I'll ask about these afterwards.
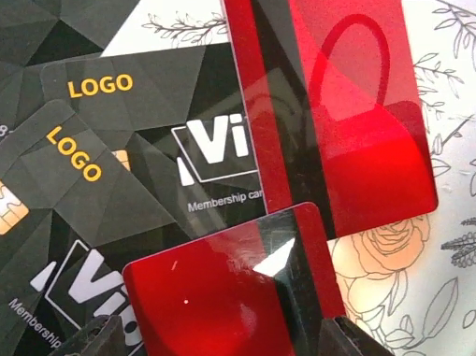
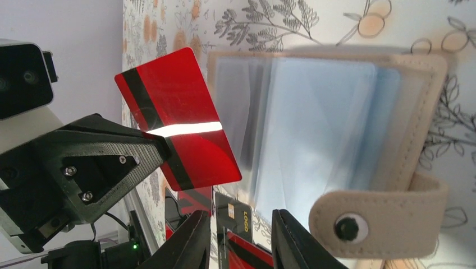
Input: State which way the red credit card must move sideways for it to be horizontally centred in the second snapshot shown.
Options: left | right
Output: right
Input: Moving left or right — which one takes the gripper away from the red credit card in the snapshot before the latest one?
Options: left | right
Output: left
